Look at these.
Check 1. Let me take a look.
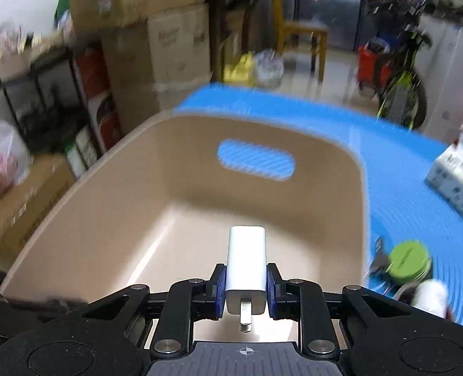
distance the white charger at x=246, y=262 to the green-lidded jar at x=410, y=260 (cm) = 20.0
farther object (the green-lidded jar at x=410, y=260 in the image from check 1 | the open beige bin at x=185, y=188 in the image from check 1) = open beige bin
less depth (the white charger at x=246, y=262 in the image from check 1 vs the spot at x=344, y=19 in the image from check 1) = white charger at x=246, y=262 in the image from check 1
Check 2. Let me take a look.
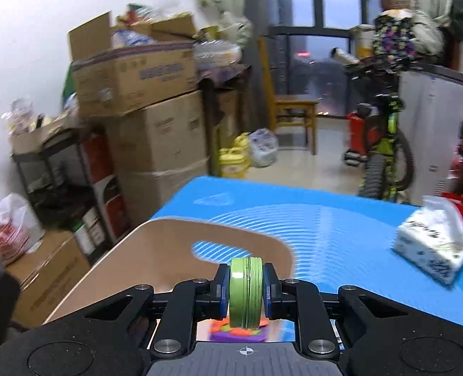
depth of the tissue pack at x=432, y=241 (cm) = 32.4
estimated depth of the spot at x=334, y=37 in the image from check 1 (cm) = 248.1
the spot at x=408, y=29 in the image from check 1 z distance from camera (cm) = 53.5
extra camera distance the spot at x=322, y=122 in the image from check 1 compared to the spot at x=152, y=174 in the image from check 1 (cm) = 20.2
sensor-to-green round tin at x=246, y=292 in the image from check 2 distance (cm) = 10.7
